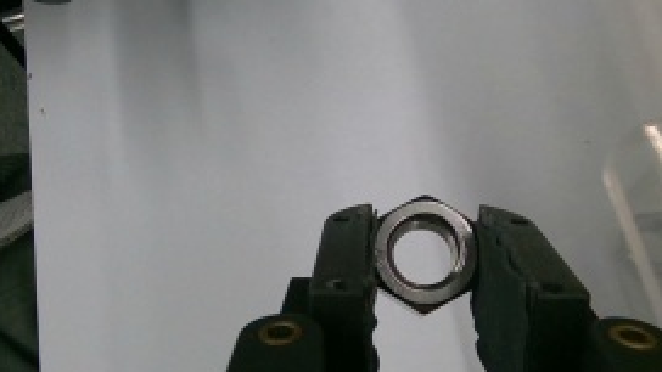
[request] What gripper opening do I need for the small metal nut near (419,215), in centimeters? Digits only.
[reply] 1.8
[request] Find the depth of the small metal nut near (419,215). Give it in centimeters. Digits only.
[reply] 9.5
